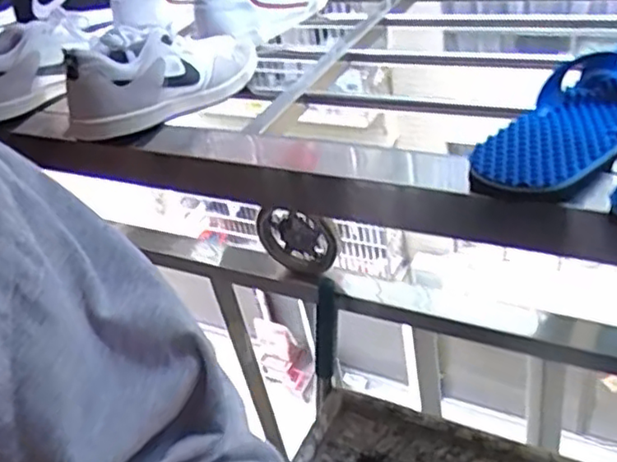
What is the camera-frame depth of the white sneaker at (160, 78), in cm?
71.7
